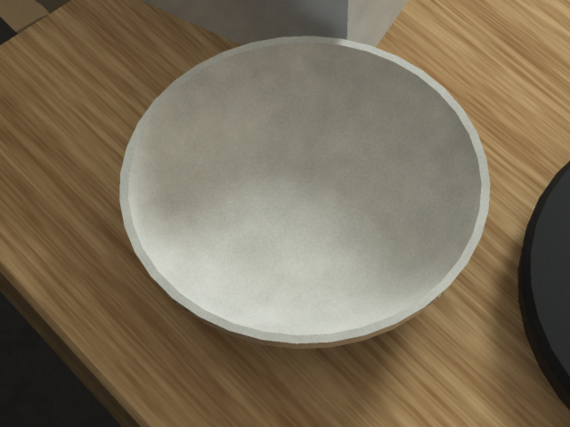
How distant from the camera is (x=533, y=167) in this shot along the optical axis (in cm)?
50.7

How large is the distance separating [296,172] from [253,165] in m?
0.016

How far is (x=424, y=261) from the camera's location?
1.551 feet

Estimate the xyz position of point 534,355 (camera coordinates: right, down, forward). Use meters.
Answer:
(0.085, 0.048, 0.461)

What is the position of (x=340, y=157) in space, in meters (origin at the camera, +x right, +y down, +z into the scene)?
(0.021, -0.021, 0.506)

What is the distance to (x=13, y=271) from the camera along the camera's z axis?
487mm

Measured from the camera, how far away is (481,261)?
0.486 metres

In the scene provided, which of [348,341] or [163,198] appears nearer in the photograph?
[348,341]

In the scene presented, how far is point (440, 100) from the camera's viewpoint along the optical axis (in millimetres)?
485

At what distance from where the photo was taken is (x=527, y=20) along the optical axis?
546 millimetres

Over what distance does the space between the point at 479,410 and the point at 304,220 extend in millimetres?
94

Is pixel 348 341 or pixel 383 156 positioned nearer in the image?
pixel 348 341

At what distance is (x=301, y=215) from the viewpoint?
0.493 meters

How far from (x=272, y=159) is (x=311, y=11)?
0.057 metres

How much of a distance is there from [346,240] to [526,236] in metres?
0.064

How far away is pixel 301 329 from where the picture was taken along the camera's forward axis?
45.9 centimetres

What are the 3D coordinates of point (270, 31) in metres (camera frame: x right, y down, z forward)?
(-0.006, -0.070, 0.524)

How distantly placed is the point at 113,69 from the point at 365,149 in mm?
108

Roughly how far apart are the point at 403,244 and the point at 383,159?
36 millimetres

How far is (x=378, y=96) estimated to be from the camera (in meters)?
0.502
